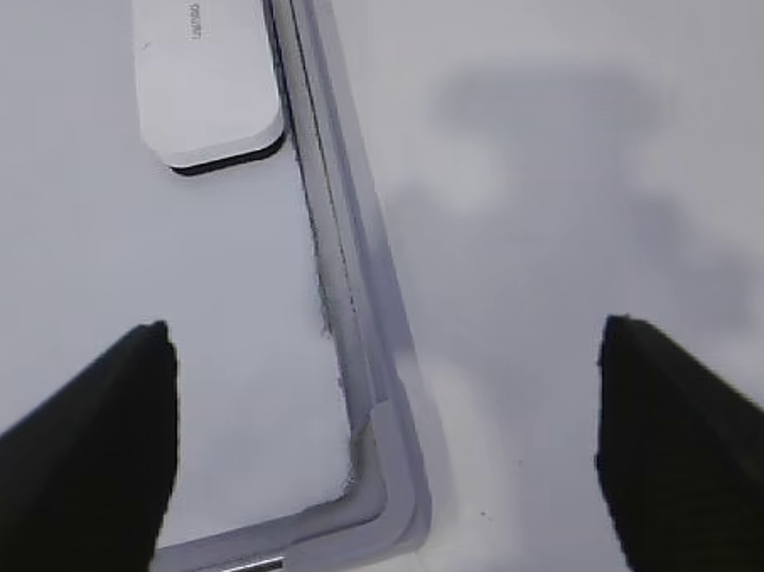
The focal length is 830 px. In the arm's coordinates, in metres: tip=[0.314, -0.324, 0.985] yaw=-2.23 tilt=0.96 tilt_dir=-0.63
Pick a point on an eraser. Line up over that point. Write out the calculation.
Eraser: at (198, 54)
Where the gripper would land: (400, 547)
Gap right in the image: about -0.088 m
Gap up in the image: about 0.211 m
Image right, in the arm's axes = (cos(yaw), sin(yaw)) = (cos(-2.23), sin(-2.23)) = (-0.612, -0.790)
Image up, in the arm's axes = (-sin(yaw), cos(yaw)) = (0.790, -0.612)
Move = gap right * image right + gap up * image up = -0.088 * (-0.612, -0.790) + 0.211 * (0.790, -0.612) = (0.221, -0.060) m
New position = tip + move = (0.314, -0.324) + (0.221, -0.060) = (0.535, -0.384) m
Distance to move = sqrt(0.221^2 + (-0.060)^2) = 0.229 m
Lined up already (within 0.02 m)? 0.229 >= 0.02, so no
